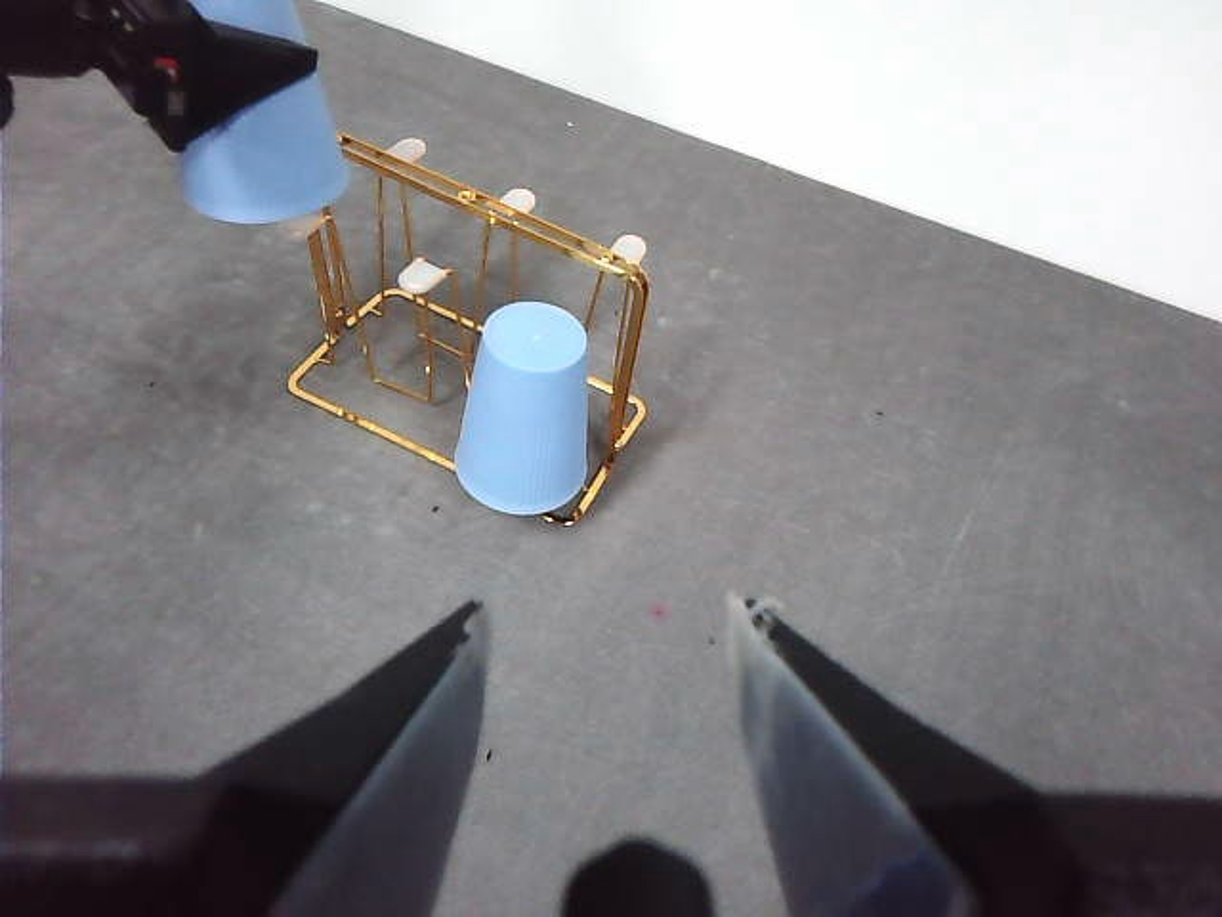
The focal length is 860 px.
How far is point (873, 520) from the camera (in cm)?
60.1
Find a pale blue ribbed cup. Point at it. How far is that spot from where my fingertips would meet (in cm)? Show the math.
Where the fingertips would meet: pixel (625, 621), depth ≈ 13.4 cm
Pale blue ribbed cup: pixel (520, 457), depth ≈ 48.3 cm
Ahead = object depth - fingertip depth = 48.3 - 13.4 = 34.9 cm
Right of the fingertips ≈ -6.0 cm
Down from the fingertips ≈ -2.5 cm
Total distance = √(ahead² + right² + down²) = √(34.9² + (-6.0)² + (-2.5)²) = 35.5 cm
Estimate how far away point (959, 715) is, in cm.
52.0
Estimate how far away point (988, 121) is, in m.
0.757
